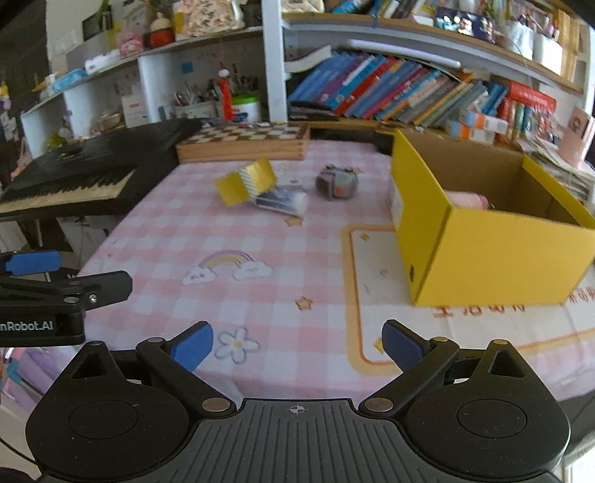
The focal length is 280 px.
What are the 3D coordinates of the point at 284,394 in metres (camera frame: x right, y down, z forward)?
(-0.011, 0.108, 0.200)

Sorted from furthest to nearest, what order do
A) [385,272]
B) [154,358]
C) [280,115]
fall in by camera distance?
[280,115], [385,272], [154,358]

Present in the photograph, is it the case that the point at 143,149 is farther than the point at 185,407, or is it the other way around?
the point at 143,149

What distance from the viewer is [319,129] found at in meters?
0.67

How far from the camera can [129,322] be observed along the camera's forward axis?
0.25 meters

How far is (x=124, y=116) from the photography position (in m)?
0.72

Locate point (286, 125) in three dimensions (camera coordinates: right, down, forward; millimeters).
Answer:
(-29, -304, 594)

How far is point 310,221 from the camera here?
1.230 feet

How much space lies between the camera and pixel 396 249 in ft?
1.07

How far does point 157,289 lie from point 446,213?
0.30 metres

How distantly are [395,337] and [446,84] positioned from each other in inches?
30.08

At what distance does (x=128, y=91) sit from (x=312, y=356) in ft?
3.90

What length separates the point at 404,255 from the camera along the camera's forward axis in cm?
30.4

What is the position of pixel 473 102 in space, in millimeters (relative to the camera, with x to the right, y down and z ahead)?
(489, -433, 574)

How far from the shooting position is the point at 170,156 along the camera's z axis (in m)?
0.55

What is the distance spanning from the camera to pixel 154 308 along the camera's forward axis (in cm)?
26.4

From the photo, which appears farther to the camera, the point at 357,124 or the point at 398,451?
the point at 357,124

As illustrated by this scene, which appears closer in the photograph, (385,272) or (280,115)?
(385,272)

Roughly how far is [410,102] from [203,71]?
27.31 inches

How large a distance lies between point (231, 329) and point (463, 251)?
0.713 feet

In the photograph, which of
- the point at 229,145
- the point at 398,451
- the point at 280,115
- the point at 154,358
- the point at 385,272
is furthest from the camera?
the point at 280,115

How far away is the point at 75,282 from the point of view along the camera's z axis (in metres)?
0.11

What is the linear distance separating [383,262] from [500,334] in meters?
0.16
